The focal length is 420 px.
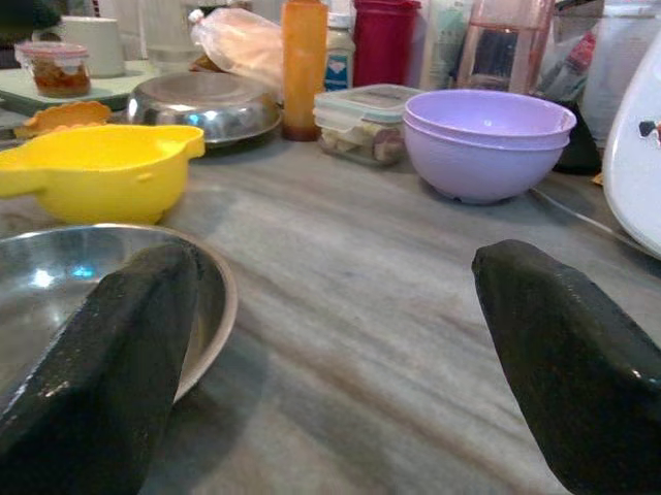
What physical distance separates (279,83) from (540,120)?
301mm

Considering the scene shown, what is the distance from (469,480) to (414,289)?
0.392 feet

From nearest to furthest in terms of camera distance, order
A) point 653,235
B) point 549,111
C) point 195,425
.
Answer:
point 195,425 < point 653,235 < point 549,111

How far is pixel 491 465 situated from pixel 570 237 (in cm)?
22.9

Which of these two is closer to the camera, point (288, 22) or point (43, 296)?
point (43, 296)

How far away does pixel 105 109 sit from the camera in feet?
1.647

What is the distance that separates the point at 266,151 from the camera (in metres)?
0.476

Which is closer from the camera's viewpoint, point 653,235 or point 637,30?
point 653,235

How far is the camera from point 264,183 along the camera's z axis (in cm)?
39.5

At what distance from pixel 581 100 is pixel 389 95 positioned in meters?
0.219

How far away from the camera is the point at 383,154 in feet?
1.433

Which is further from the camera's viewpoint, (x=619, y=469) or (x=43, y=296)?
(x=43, y=296)

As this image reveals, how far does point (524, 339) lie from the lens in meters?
0.079

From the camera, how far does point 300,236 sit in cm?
30.8

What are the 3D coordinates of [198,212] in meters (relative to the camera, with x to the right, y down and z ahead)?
(-0.103, -0.023, 0.332)

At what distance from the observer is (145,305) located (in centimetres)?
6.8

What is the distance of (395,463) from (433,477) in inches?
0.56

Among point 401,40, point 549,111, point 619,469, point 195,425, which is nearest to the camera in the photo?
point 619,469

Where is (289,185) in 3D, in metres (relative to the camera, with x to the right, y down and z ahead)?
(-0.037, -0.053, 0.393)

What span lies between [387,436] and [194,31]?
54.3cm

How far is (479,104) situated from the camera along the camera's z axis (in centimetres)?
41.9

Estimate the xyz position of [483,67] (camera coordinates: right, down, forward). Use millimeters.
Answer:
(164, -186, 444)

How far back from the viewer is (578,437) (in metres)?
0.065
